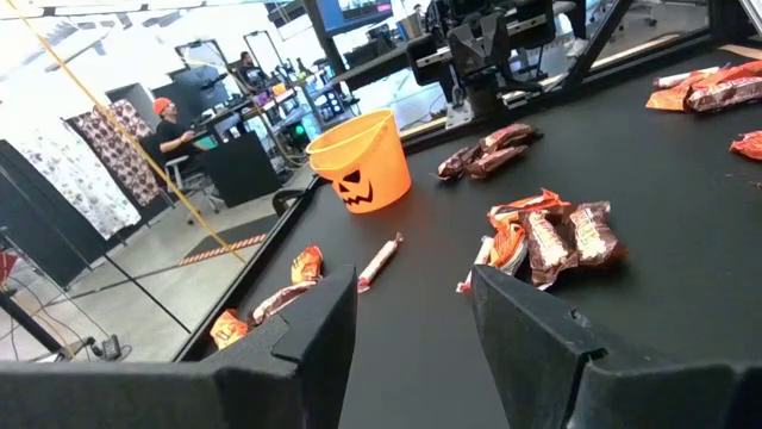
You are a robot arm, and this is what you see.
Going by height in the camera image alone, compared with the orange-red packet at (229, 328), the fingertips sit higher.
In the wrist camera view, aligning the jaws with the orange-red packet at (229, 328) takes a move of 18.1 centimeters left and 20.2 centimeters down.
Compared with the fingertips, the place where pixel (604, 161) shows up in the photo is higher.
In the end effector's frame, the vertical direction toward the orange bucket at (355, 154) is down.
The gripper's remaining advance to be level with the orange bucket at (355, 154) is 43.4 centimeters.
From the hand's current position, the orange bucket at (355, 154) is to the left.
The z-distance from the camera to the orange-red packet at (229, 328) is 42.2 centimeters.
